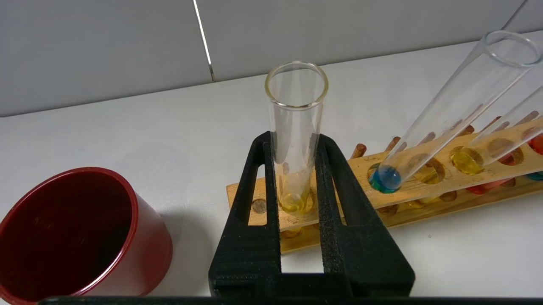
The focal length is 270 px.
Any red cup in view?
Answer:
Yes.
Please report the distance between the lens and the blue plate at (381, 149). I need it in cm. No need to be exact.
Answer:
No blue plate in view, so I can't say.
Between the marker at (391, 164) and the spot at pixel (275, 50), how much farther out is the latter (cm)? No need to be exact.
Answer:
I don't see any marker in this image.
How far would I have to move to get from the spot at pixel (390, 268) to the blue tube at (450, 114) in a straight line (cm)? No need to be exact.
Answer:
9 centimeters.
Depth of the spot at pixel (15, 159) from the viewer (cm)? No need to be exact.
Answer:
30 centimeters.
